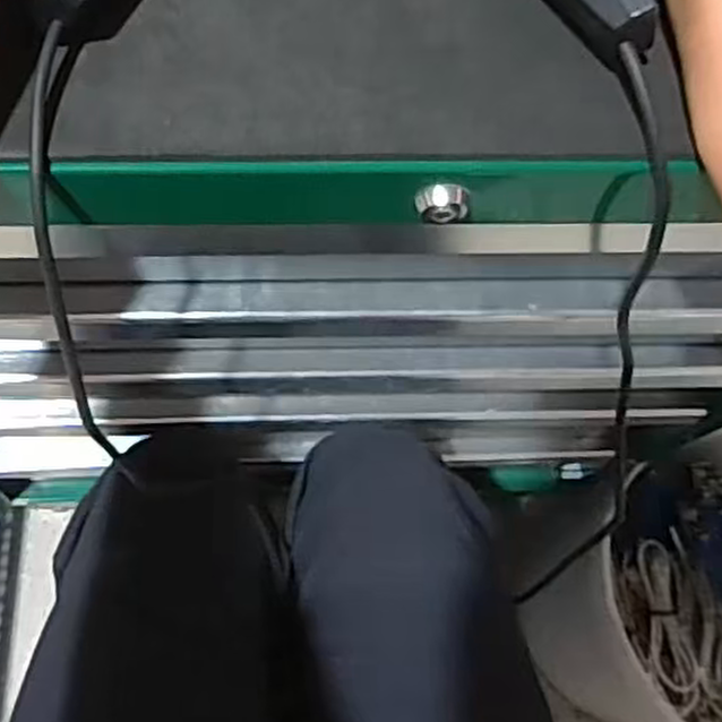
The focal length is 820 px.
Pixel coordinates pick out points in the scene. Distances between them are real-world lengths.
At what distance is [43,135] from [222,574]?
39.9cm

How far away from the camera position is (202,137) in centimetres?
28.1

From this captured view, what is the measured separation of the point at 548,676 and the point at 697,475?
388mm

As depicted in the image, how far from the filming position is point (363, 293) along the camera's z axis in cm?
44.3

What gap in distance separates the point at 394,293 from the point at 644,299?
0.149 metres

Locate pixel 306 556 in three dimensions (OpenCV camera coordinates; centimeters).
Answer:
(-4.6, 13.5, 63.8)

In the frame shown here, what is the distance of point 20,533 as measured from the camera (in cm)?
104.7

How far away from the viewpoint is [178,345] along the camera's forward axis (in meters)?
0.516

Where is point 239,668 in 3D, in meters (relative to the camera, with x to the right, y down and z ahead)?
(-0.085, 0.191, 0.573)

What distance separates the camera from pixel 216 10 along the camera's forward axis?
0.978ft

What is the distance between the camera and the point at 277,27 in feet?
0.980

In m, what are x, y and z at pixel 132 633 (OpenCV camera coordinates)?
(-0.151, 0.169, 0.555)

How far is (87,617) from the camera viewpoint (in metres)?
0.549

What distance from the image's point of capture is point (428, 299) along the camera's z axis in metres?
0.444

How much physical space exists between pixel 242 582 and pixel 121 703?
0.362 ft

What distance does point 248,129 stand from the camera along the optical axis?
0.284 m
